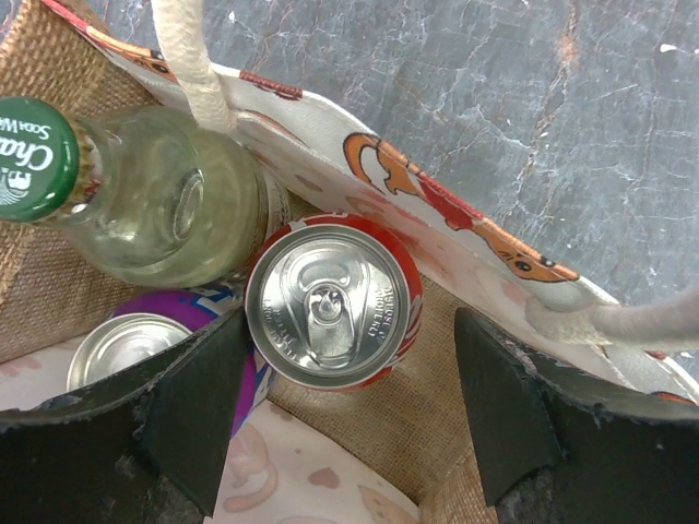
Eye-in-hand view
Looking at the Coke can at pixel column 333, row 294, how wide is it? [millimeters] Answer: Roughly 59 millimeters.
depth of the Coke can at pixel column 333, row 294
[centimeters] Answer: Roughly 14 centimeters.
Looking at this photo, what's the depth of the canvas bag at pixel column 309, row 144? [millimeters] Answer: Roughly 123 millimeters.
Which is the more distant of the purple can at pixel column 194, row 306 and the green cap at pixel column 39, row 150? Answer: The purple can.
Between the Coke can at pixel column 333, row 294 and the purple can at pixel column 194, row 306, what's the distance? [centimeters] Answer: Roughly 5 centimeters.
